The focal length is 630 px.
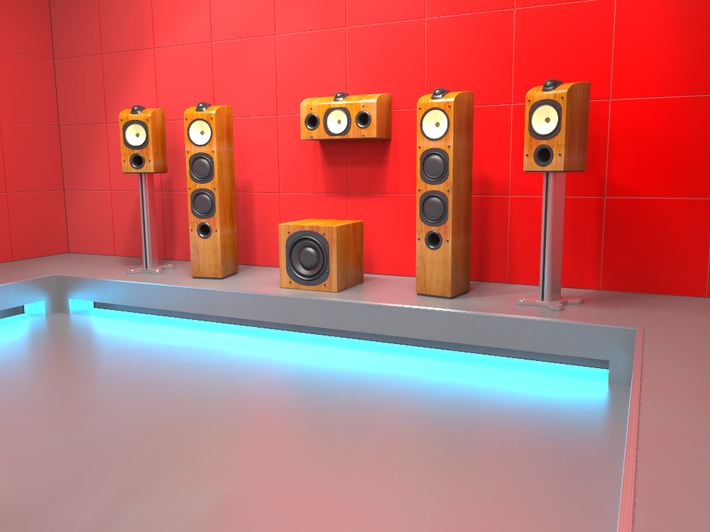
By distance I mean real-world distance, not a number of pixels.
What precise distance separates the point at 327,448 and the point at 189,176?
2.20m

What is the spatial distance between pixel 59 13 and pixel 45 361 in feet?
9.86

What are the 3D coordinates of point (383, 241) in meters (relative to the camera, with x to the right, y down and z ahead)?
(0.17, -0.15, 3.89)

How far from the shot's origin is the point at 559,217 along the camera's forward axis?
3.00 m

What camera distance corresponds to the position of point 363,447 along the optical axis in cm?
209

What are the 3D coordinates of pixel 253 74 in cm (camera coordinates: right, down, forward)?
(-66, -125, 410)

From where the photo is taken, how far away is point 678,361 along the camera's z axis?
85.2 inches

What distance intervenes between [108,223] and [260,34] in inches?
74.9

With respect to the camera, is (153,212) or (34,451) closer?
(34,451)

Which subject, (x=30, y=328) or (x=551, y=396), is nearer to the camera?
(x=551, y=396)

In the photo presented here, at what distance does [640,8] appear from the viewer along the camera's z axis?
3116 mm

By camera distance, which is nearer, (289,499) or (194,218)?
(289,499)

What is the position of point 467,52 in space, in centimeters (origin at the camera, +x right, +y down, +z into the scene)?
(63, -119, 350)

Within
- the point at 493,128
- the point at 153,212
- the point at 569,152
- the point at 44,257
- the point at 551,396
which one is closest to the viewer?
the point at 551,396

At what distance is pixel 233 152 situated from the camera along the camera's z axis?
153 inches

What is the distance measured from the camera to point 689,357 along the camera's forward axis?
7.23ft

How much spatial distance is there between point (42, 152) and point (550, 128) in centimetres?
381

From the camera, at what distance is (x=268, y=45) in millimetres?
4028

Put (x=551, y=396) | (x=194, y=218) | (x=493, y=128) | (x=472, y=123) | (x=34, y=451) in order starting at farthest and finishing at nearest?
(x=194, y=218) → (x=493, y=128) → (x=472, y=123) → (x=551, y=396) → (x=34, y=451)

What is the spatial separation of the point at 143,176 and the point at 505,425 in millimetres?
2783

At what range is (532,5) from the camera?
3.33 meters

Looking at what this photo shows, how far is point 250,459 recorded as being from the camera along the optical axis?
2.01 metres

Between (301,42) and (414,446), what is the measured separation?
2.76 m
